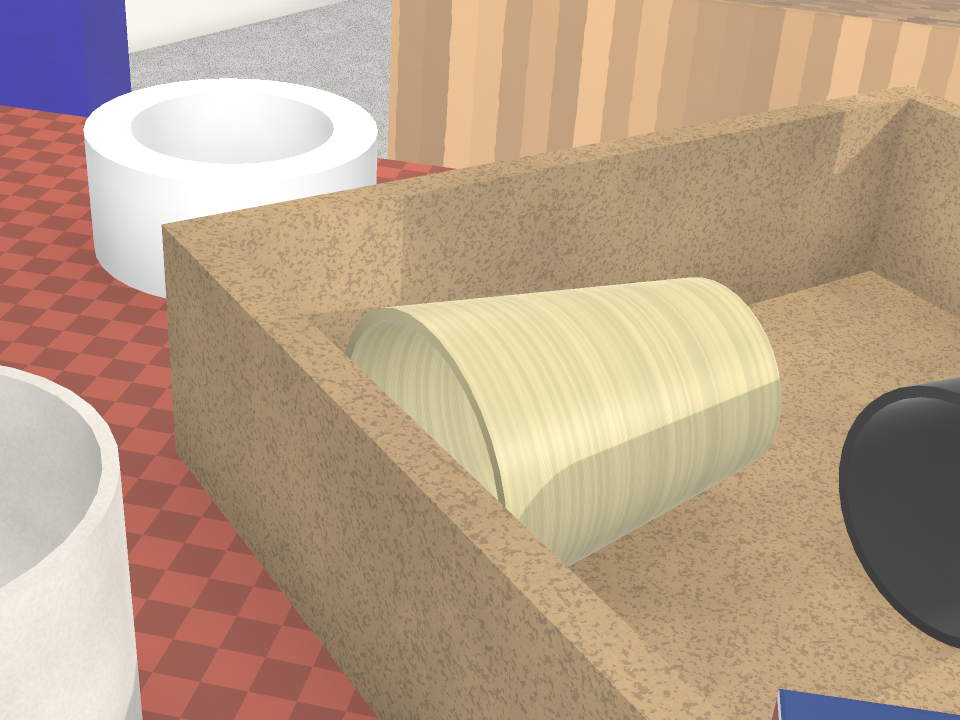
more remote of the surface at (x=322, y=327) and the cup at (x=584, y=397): the surface at (x=322, y=327)
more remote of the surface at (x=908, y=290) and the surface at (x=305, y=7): the surface at (x=305, y=7)
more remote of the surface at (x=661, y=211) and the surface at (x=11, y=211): the surface at (x=11, y=211)
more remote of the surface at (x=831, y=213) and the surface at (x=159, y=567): the surface at (x=831, y=213)
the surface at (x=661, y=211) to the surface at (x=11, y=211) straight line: 27 centimeters
